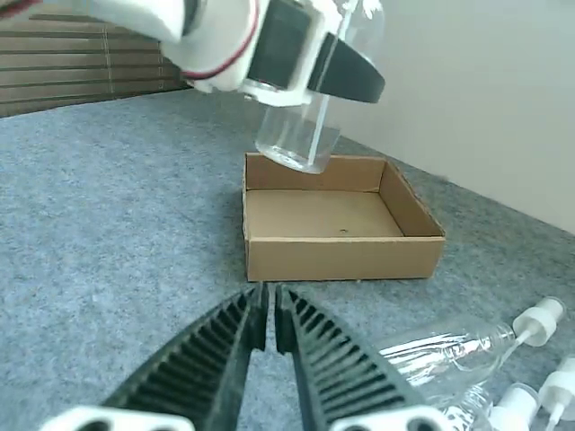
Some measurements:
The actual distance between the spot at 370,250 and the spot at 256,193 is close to 160 mm.
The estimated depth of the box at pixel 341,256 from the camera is 304 mm.
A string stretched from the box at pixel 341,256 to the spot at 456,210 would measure 196 mm.
